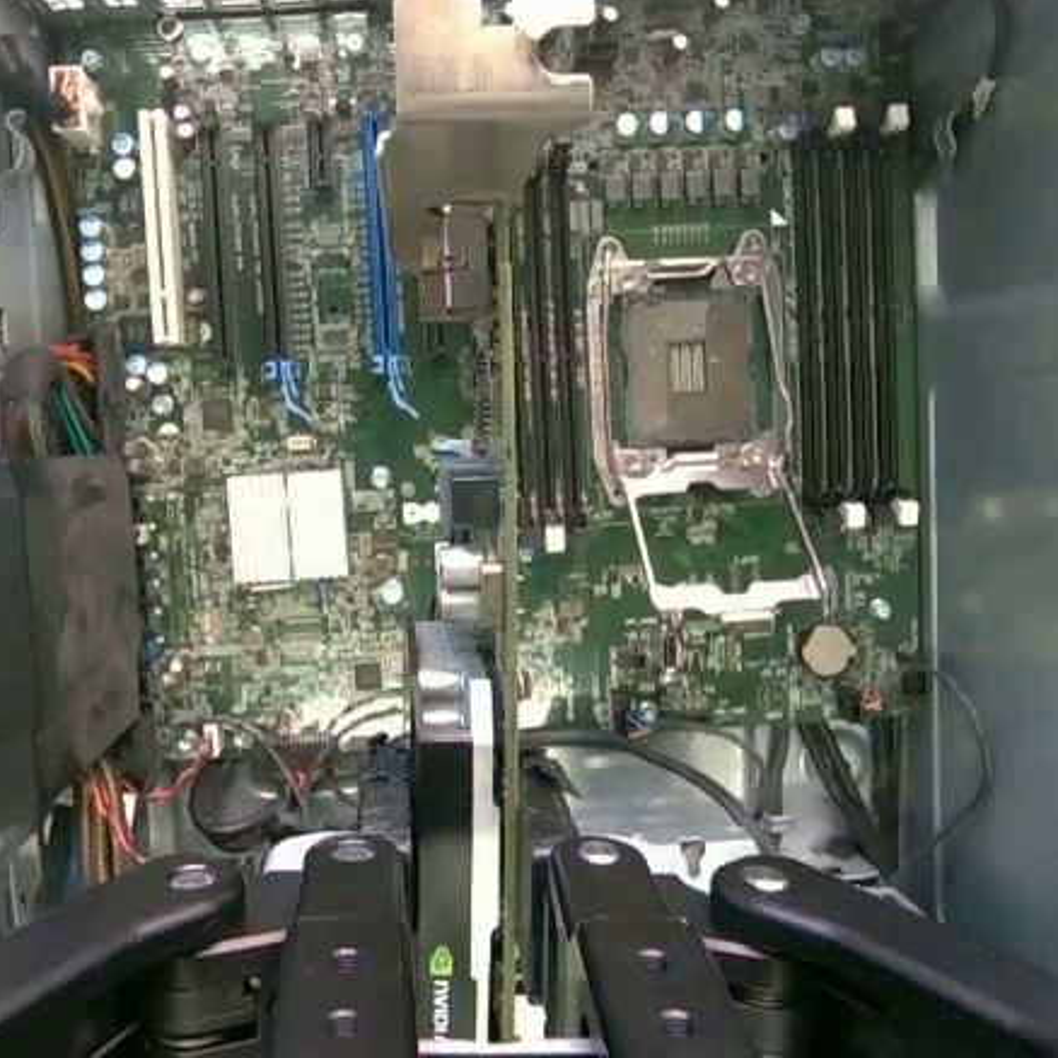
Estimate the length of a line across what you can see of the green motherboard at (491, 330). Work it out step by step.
Real span ≈ 31.2 cm
Edges: (96, 345), (912, 316)
Span in pixels = √((912 - 96)² + (345 - 316)²) = 817 px
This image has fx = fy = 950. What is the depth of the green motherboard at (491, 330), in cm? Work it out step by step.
Depth = focal length × real span / span in pixels = 950 × 31.2 / 817 = 36.3 cm
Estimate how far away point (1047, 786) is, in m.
0.305
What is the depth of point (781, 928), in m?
0.093
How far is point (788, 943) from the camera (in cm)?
9.2
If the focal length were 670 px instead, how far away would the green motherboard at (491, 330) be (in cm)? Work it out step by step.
Depth = focal length × real span / span in pixels = 670 × 31.2 / 817 = 25.6 cm
